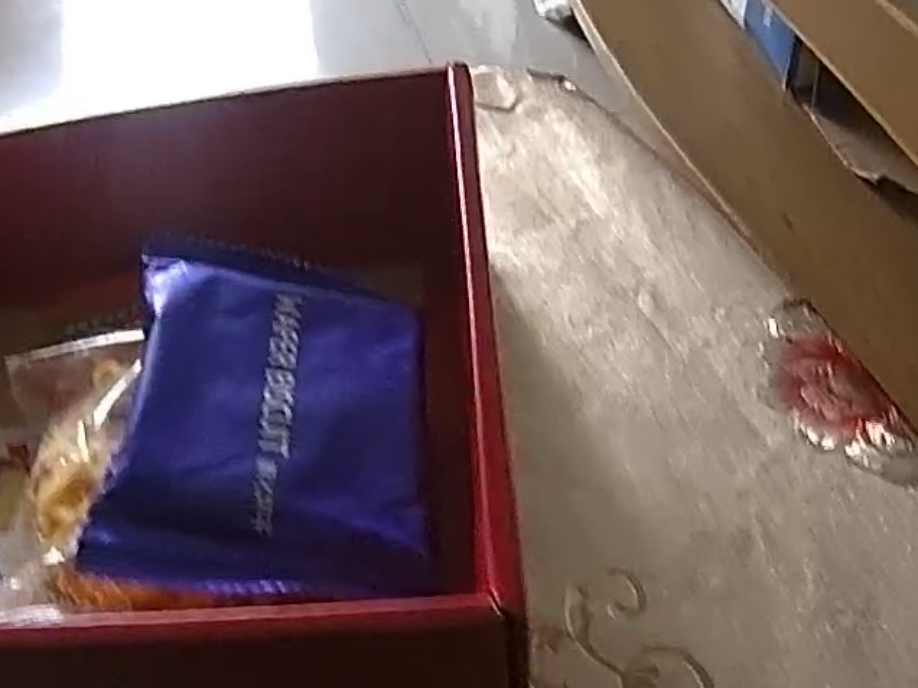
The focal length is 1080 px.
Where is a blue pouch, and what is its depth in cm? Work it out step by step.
Position in the image: (261, 470)
Endpoints: (132, 407), (421, 448)
Size in the image = sqrt((421 - 132)^2 + (448 - 407)^2) = 292 px
Physical size ≈ 6.5 cm
Distance = focal length * physical size / size in the image = 1080 * 6.5 / 292 = 24.0 cm
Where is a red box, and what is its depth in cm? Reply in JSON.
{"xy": [358, 178], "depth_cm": 31.1}
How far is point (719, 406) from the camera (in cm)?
29.3
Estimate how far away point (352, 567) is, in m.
0.224
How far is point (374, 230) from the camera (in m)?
0.323
